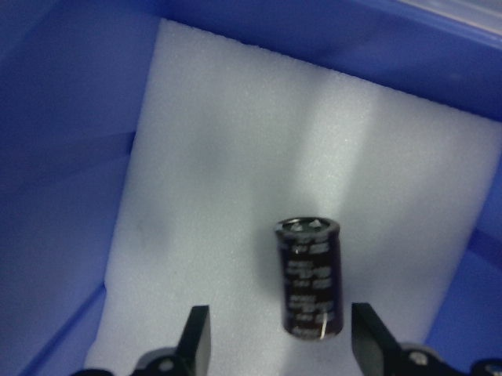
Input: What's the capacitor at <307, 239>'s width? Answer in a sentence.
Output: The capacitor at <307, 239> has a width of 2.8 cm.
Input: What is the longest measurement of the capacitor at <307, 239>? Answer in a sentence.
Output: Judging from the image, the capacitor at <307, 239> is about 6.2 cm long.
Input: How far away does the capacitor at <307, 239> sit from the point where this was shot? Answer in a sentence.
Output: The capacitor at <307, 239> has a depth from the camera of 16.8 cm.
